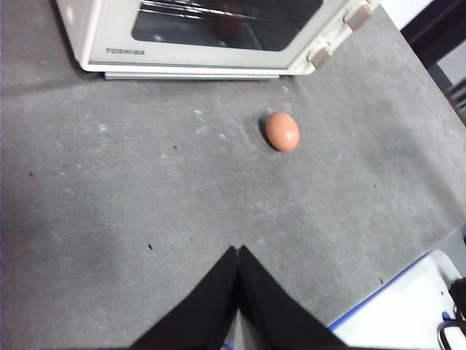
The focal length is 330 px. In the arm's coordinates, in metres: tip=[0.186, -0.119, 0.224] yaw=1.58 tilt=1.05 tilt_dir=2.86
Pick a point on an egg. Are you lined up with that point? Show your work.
Egg: pixel (282, 130)
Spot straight below the gripper: (128, 344)
Offset right in the image ≈ 0.147 m
Offset up in the image ≈ 0.267 m
Image right, in the arm's axes = (cos(yaw), sin(yaw)) = (cos(1.58), sin(1.58)) = (-0.009, 1.000)
Image up, in the arm's axes = (-sin(yaw), cos(yaw)) = (-1.000, -0.009)
Move = offset right × image right + offset up × image up = 0.147 × (-0.009, 1.000) + 0.267 × (-1.000, -0.009) = (-0.268, 0.145) m
Goal = tip + move = (0.186, -0.119) + (-0.268, 0.145) = (-0.082, 0.026) m
Length of the move = √((-0.268)² + 0.145²) = 0.305 m
Lined up (within 0.02 m)? 0.305 ≥ 0.02, so no
